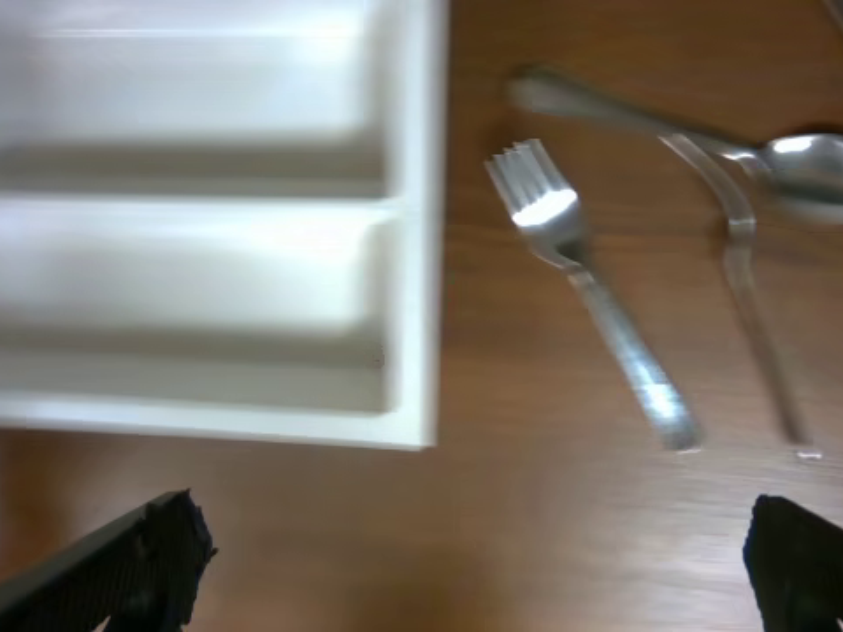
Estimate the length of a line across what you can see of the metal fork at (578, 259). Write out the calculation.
Physical size ≈ 19.1 cm
Edge pixels: (506, 150), (700, 441)
Size in pixels = √((700 − 506)² + (441 − 150)²) = 350 px
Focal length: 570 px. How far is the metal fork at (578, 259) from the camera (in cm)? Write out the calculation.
Distance from the camera = focal length × physical size / size in pixels = 570 × 19.1 / 350 = 31.1 cm
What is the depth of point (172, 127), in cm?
31.0
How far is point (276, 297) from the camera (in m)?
0.32
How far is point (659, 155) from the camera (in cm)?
29.2
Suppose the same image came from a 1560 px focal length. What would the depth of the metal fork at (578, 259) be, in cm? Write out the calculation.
Distance from the camera = focal length × physical size / size in pixels = 1560 × 19.1 / 350 = 85.1 cm
